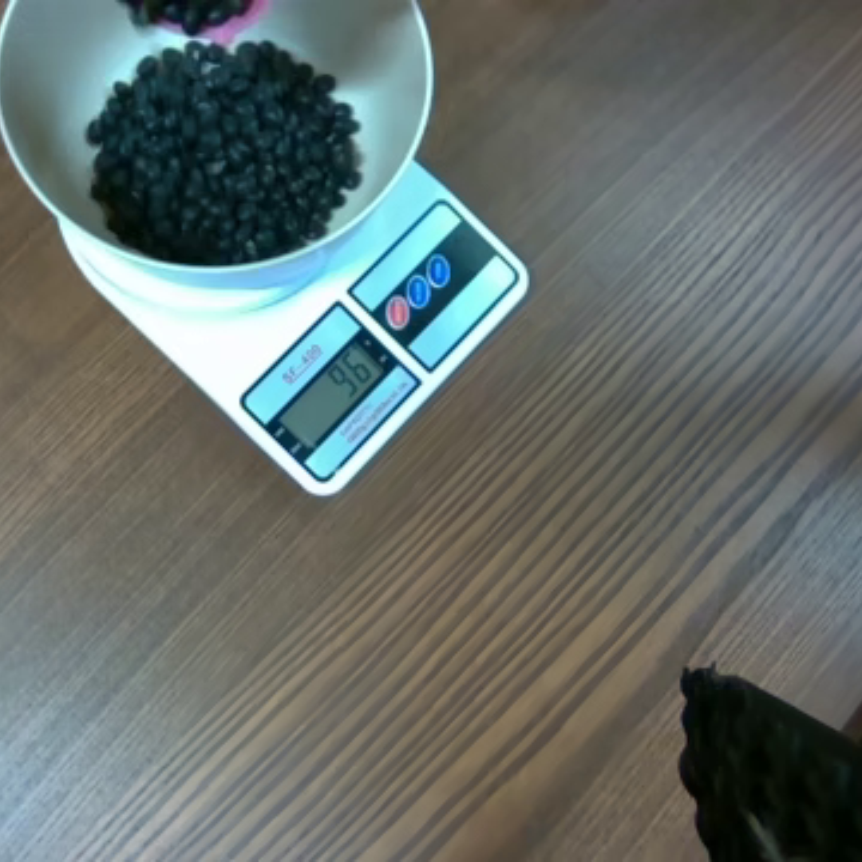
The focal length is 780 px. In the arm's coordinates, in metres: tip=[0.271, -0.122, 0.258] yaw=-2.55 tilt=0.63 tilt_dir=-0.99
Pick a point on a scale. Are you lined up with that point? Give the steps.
Scale: at (322, 357)
Going straight down, the gripper lands at: (329, 607)
Offset right in the picture ≈ -0.004 m
Offset up in the picture ≈ 0.114 m
Picture right, in the arm's axes = (cos(yaw), sin(yaw)) = (cos(-2.55), sin(-2.55)) = (-0.830, -0.558)
Picture up, in the arm's axes = (-sin(yaw), cos(yaw)) = (0.558, -0.830)
Move = offset right × picture right + offset up × picture up = -0.004 × (-0.830, -0.558) + 0.114 × (0.558, -0.830) = (0.067, -0.092) m
Target = tip + move = (0.271, -0.122) + (0.067, -0.092) = (0.338, -0.214) m
Distance to move = √(0.067² + (-0.092)²) = 0.114 m
Lined up (within 0.02 m)? 0.114 ≥ 0.02, so no
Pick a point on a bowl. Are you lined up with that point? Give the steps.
Bowl: at (73, 46)
Going straight down, the gripper lands at: (329, 607)
Offset right in the picture ≈ -0.110 m
Offset up in the picture ≈ 0.233 m
Picture right, in the arm's axes = (cos(yaw), sin(yaw)) = (cos(-2.55), sin(-2.55)) = (-0.830, -0.558)
Picture up, in the arm's axes = (-sin(yaw), cos(yaw)) = (0.558, -0.830)
Move = offset right × picture right + offset up × picture up = -0.110 × (-0.830, -0.558) + 0.233 × (0.558, -0.830) = (0.221, -0.132) m
Target = tip + move = (0.271, -0.122) + (0.221, -0.132) = (0.492, -0.254) m
Distance to move = √(0.221² + (-0.132)²) = 0.257 m
Lined up (within 0.02 m)? 0.257 ≥ 0.02, so no
